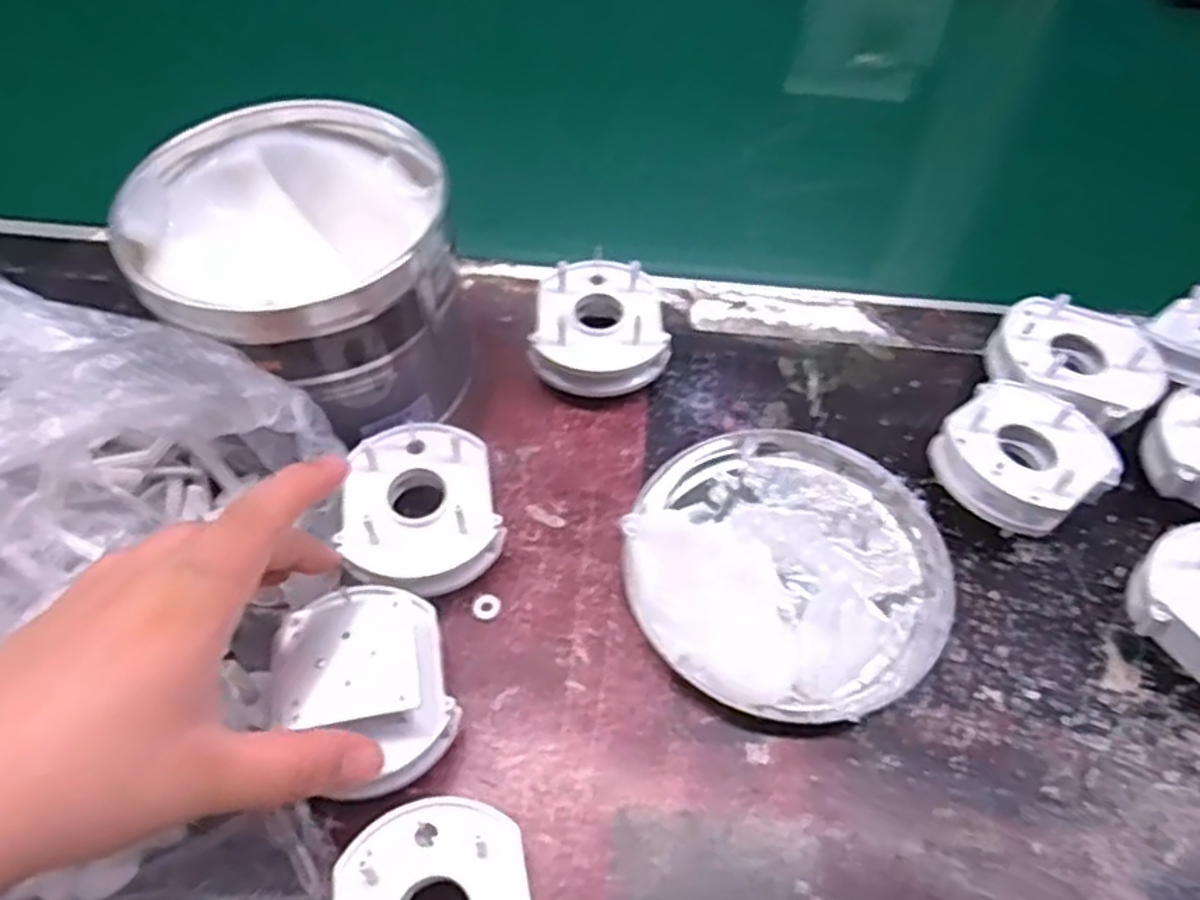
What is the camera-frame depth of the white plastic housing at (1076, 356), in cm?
39.8
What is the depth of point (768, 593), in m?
0.34
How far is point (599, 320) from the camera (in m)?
0.39
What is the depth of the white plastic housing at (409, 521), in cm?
35.1
